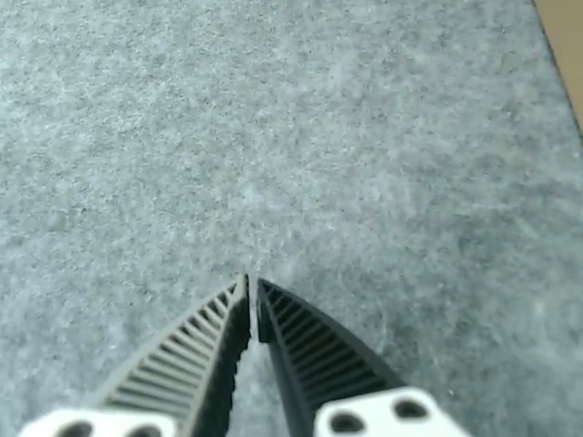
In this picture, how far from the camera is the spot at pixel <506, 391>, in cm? 14.4 centimetres.
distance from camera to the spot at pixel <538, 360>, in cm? 14.5 centimetres.
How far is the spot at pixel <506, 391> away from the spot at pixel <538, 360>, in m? 0.016 metres.
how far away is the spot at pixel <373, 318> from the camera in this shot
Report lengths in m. 0.157 metres.
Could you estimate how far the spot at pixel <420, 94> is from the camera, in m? 0.184 metres.
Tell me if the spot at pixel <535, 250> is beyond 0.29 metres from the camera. Nope.
